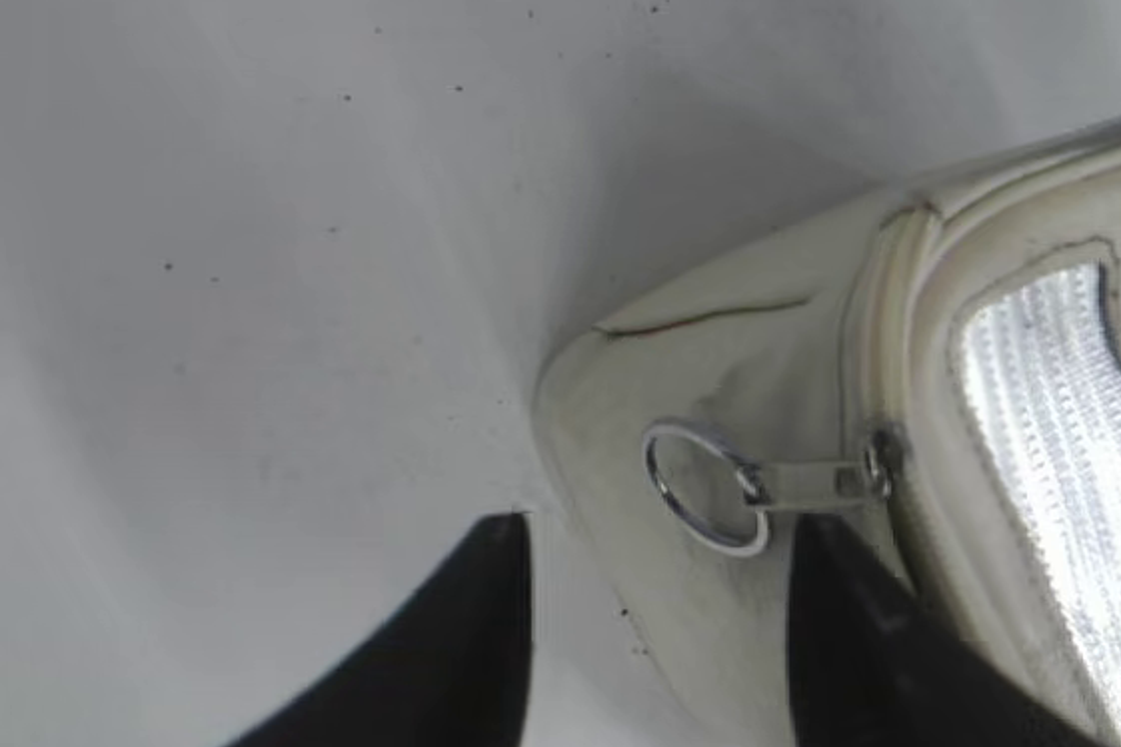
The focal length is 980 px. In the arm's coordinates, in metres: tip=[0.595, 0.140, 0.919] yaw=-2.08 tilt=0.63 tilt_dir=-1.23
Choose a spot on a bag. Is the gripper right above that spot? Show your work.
Bag: at (1006, 362)
Going straight down, the gripper lands at: (403, 506)
Offset right in the picture ≈ 0.070 m
Offset up in the picture ≈ 0.033 m
Picture right, in the arm's axes = (cos(yaw), sin(yaw)) = (cos(-2.08), sin(-2.08)) = (-0.487, -0.873)
Picture up, in the arm's axes = (-sin(yaw), cos(yaw)) = (0.873, -0.487)
Move = offset right · picture right + offset up · picture up = 0.070 · (-0.487, -0.873) + 0.033 · (0.873, -0.487) = (-0.005, -0.077) m
New position = tip + move = (0.595, 0.140) + (-0.005, -0.077) = (0.590, 0.063) m
Length of the move = √((-0.005)² + (-0.077)²) = 0.077 m
Lined up (within 0.02 m)? 0.077 ≥ 0.02, so no
